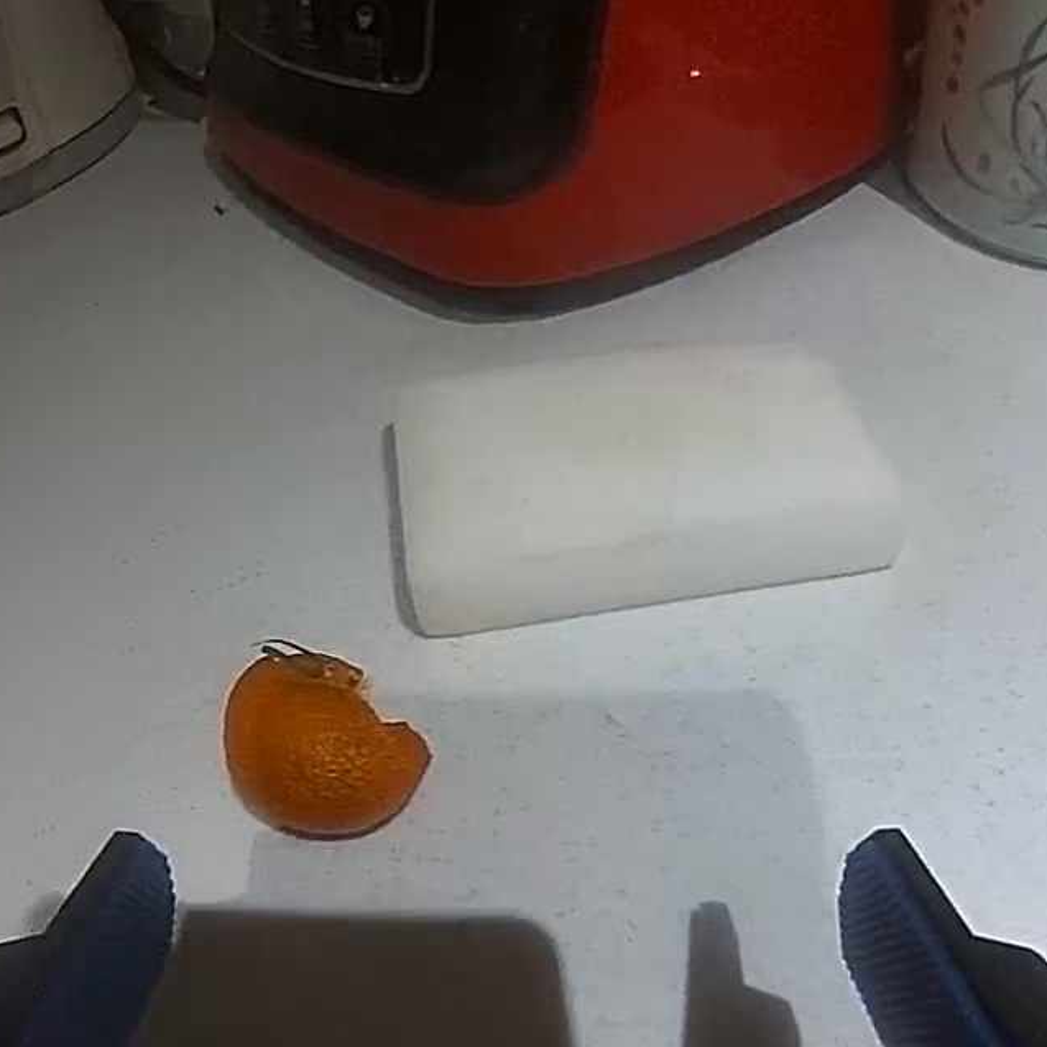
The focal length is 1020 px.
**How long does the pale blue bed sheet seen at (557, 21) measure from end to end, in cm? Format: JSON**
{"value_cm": null}

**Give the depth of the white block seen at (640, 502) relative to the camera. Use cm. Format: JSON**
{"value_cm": 19.7}

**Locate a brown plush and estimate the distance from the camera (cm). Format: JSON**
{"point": null, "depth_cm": null}

